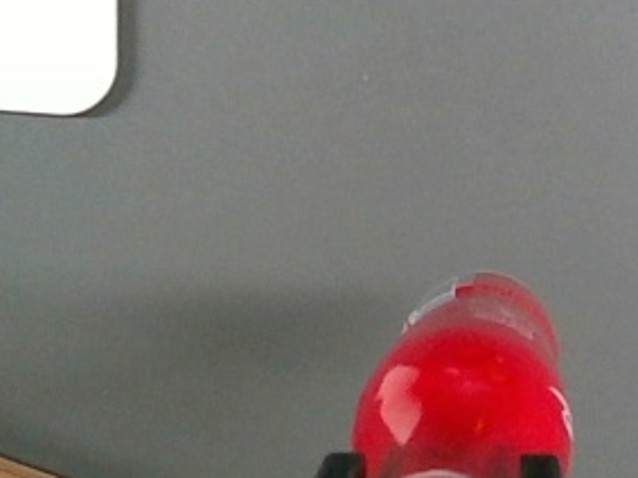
Along the camera's depth axis, how much farther is the surface at 165,80 than the small red coke bottle near 458,452? Use a full sentence.
The difference in camera distance, the surface at 165,80 minus the small red coke bottle near 458,452, is 0.419 metres.
Along the camera's depth axis, how much farther is the surface at 603,224 than the surface at 488,352? Use a full sentence.
The difference in camera distance, the surface at 603,224 minus the surface at 488,352, is 0.368 metres.
How far away from the viewer does the surface at 267,91 sit? Use a full sentence.
The range from the camera to the surface at 267,91 is 0.563 metres.
Does the surface at 197,28 lie beyond 1 metre of the camera? Reply YES or NO.
NO
The surface at 167,388 is how far from the camera? Use a full sentence.
The distance from the camera to the surface at 167,388 is 0.618 metres.
Estimate how far the small red coke bottle near 458,452 lies from the surface at 603,224 in the physical scene. Use a full sentence.
A string stretched from the surface at 603,224 to the small red coke bottle near 458,452 would measure 0.427 metres.
Estimate the true distance between the surface at 488,352 and the surface at 95,86. Use a full sentence.
In the real scene, the surface at 488,352 and the surface at 95,86 are separated by 0.452 metres, point to point.
